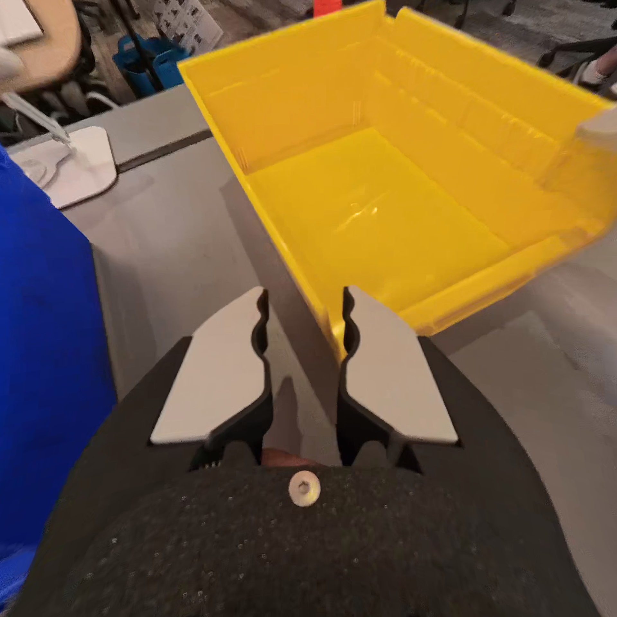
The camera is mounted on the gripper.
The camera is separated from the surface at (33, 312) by 15.9 centimetres.
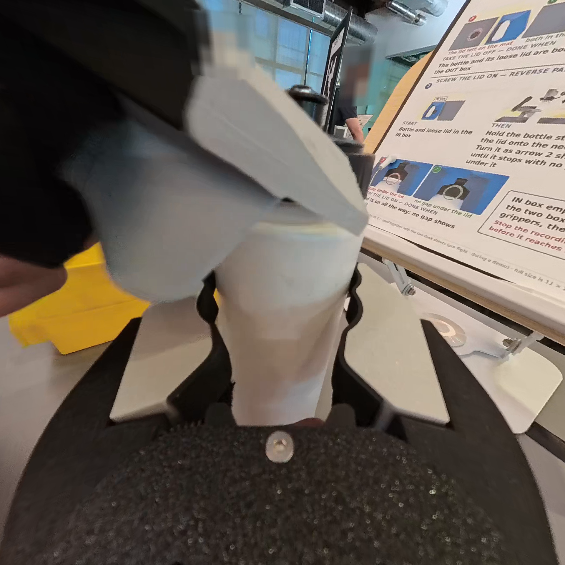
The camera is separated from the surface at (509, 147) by 20.1 centimetres.
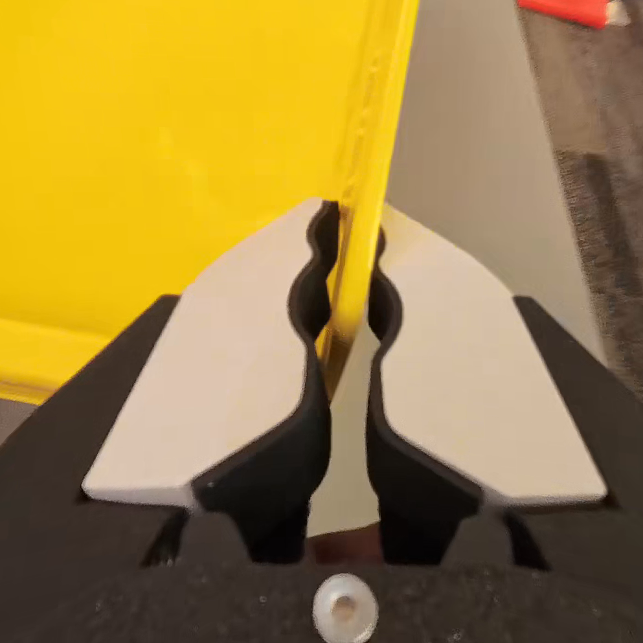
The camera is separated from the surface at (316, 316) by 10.5 centimetres.
